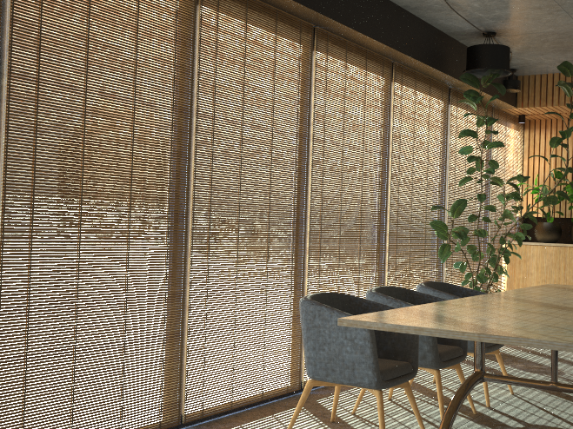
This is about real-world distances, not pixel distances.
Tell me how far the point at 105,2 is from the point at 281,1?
5.26 ft

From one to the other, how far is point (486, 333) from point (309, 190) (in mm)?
3141

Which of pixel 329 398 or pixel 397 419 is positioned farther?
pixel 329 398

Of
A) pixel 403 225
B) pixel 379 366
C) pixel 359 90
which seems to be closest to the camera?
pixel 379 366

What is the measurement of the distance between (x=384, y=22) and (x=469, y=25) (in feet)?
4.16

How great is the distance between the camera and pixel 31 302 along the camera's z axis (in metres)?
4.21

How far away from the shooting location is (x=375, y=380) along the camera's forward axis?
15.2ft

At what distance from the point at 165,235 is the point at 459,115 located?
16.9ft

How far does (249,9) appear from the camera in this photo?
573 cm

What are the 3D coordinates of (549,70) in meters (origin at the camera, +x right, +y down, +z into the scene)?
(3.38, -1.85, 9.71)

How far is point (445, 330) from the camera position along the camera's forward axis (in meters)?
3.59

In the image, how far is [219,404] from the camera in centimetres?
554

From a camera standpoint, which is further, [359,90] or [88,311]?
[359,90]

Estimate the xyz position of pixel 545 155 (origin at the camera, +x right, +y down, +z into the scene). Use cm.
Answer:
(376, -86, 1100)

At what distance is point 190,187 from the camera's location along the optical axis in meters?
5.26

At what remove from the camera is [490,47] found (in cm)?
780

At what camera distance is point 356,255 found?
23.4 feet

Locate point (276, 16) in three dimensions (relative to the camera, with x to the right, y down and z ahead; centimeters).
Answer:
(-7, -154, 599)

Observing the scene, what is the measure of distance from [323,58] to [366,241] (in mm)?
1797

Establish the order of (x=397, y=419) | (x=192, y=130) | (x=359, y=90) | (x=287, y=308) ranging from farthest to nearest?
1. (x=359, y=90)
2. (x=287, y=308)
3. (x=397, y=419)
4. (x=192, y=130)

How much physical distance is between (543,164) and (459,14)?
4.51m

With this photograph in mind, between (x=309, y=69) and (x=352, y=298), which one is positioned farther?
(x=309, y=69)

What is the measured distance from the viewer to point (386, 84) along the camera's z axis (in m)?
7.56
